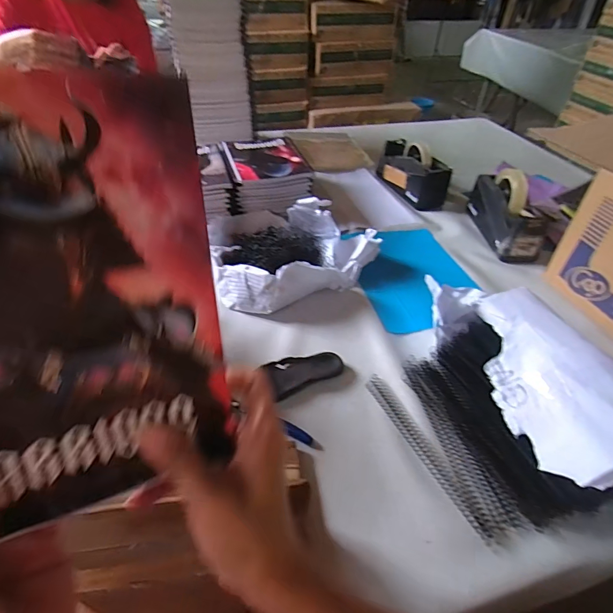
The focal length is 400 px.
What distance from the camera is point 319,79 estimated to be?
1757mm

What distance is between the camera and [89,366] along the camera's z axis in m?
0.19

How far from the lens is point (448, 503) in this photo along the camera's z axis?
16.62 inches

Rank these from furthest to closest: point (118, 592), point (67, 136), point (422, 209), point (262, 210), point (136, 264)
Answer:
point (422, 209)
point (262, 210)
point (118, 592)
point (136, 264)
point (67, 136)

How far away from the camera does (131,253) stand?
0.591 ft

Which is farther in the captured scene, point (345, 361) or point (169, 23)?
point (169, 23)

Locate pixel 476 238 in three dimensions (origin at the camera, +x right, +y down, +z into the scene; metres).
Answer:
(0.349, -0.139, 0.811)

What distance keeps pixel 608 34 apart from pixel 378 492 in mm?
2187

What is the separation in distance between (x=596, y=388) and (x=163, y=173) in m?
0.47

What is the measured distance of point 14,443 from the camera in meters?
0.18

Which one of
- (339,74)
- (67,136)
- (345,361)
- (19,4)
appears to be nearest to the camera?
(67,136)

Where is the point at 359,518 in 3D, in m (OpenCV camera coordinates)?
(0.056, 0.221, 0.412)

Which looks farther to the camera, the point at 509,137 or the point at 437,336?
the point at 509,137

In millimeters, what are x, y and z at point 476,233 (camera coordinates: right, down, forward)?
(354, -152, 826)

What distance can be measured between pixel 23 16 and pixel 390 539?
1.43 meters

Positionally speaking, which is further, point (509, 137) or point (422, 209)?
point (509, 137)

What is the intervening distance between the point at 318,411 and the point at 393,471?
115mm

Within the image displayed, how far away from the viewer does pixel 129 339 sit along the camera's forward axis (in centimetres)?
19.3

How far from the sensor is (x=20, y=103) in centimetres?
14.9

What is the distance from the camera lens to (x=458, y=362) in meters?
0.53

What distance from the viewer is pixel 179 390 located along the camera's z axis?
211 mm

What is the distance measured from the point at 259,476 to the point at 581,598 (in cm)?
90.3

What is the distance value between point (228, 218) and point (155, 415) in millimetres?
590
